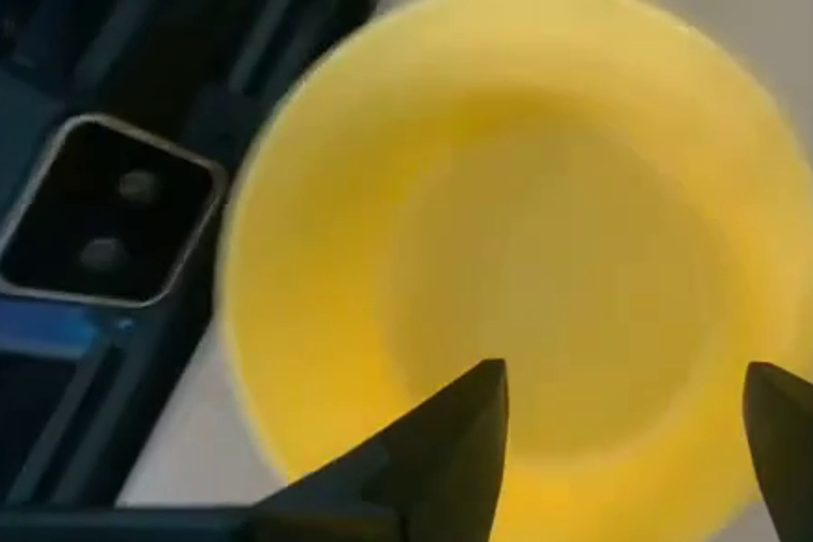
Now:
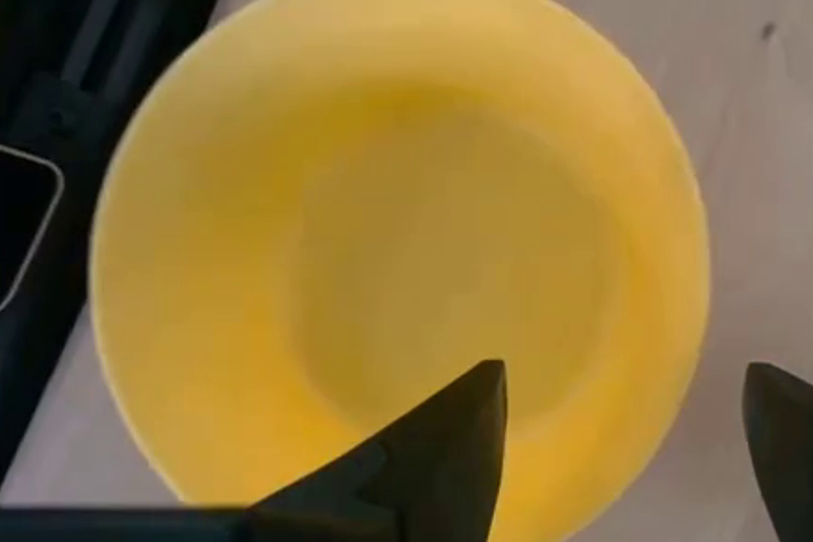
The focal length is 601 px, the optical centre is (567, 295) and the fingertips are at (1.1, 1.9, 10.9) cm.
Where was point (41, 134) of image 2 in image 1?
[210, 140]
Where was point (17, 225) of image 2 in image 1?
[178, 223]
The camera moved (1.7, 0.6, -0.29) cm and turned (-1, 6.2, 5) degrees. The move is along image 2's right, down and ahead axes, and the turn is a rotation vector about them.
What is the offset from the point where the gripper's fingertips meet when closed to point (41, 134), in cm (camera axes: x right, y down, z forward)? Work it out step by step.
Same point in image 1: (210, 140)
Lens distortion: small
Without the rotation = (210, 140) rotated by (1, -6.2, -5) degrees = (100, 154)
Disparity in x = 100 − 41 = 59 px
Pixels from centre = 100 − 567 = -467 px
Depth = (focal length × move right − pixels from centre × move ahead) / disparity = (601 × 1.7 − (-467) × (-0.29)) / 59 = (1021.7 − 135.43) / 59 = 886.27 / 59 = 15.0 cm
Right of the camera ≈ -13.3 cm
Down from the camera ≈ -4.1 cm
Offset = (right, down, depth) − fingertips = (-13.3, -4.1, 15.0) − (1.1, 1.9, 10.9) = (-14.4, -6.0, 4.1) cm
Between the fingers? no
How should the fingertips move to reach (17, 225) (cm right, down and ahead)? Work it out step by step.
Same point in image 1: (178, 223)
Lens distortion: small
Without the rotation = (178, 223) rotated by (1, -6.2, -5) degrees = (72, 246)
Disparity in x = 72 − 17 = 55 px
Pixels from centre = 72 − 567 = -495 px
Depth = (focal length × move right − pixels from centre × move ahead) / disparity = (601 × 1.7 − (-495) × (-0.29)) / 55 = (1021.7 − 143.55) / 55 = 878.15 / 55 = 16.0 cm
Right of the camera ≈ -14.8 cm
Down from the camera ≈ -1.9 cm
Offset = (right, down, depth) − fingertips = (-14.8, -1.9, 16.0) − (1.1, 1.9, 10.9) = (-15.9, -3.8, 5.1) cm
Between the fingers? no
